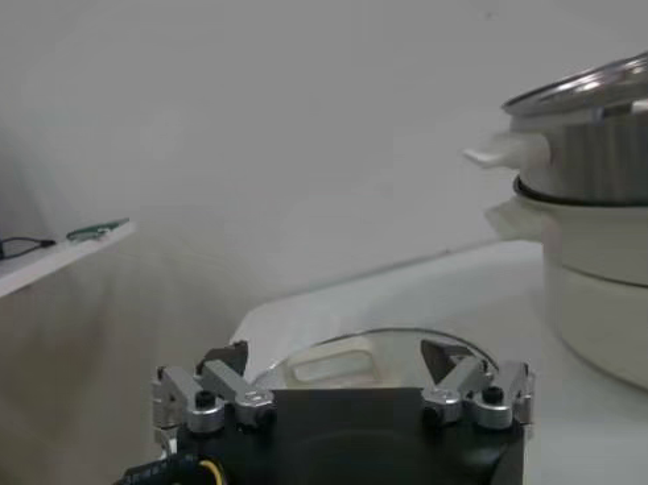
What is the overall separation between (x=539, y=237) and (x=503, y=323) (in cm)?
15.7

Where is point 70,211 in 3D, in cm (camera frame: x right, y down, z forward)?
(-45.6, -5.6, 76.4)

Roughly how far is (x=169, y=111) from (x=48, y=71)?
0.219 meters

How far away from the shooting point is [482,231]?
68.9 centimetres

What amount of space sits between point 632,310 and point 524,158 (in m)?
0.124

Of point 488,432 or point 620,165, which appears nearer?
point 488,432

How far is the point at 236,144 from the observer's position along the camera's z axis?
69.7 centimetres

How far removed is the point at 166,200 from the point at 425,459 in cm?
68.9

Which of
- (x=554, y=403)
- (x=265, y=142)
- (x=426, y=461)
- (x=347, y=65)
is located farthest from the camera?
(x=265, y=142)

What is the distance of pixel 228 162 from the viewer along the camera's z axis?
70.7cm

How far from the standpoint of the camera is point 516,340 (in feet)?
1.387

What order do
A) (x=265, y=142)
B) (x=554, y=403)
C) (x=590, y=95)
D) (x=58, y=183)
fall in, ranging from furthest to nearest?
(x=58, y=183) → (x=265, y=142) → (x=554, y=403) → (x=590, y=95)

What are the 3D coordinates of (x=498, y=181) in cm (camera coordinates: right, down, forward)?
(26.4, -9.3, 66.4)

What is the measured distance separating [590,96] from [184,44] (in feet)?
1.952

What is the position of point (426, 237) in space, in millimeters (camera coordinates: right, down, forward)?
(164, -7, 701)

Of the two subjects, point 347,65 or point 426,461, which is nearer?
point 426,461

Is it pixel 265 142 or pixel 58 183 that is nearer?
pixel 265 142

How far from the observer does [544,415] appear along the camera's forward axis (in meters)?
0.321

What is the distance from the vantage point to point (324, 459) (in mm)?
135

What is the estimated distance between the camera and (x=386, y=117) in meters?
0.659

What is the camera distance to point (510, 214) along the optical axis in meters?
0.366

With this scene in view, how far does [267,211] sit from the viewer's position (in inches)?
28.38

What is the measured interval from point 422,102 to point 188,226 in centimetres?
43.3
